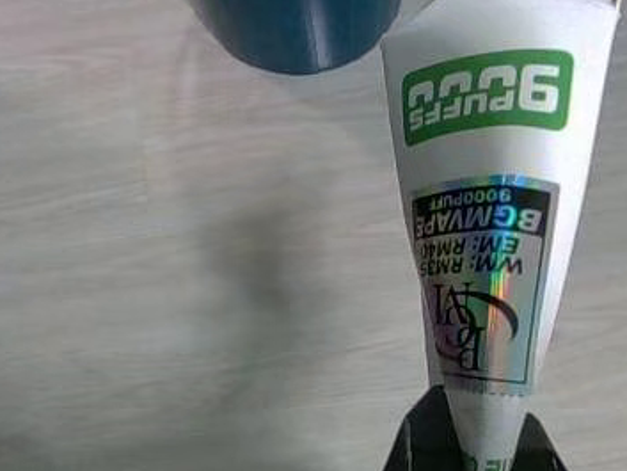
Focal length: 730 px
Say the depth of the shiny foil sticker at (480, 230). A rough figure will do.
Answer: 7 cm
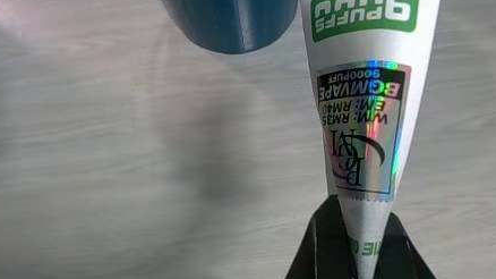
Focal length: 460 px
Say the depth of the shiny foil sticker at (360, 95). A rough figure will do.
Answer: 7 cm
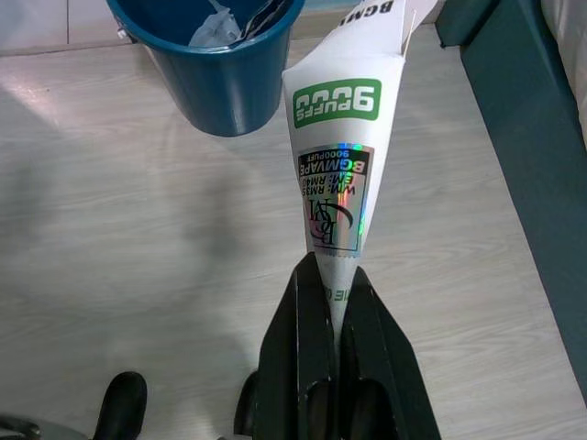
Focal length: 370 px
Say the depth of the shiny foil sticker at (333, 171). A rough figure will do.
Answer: 7 cm
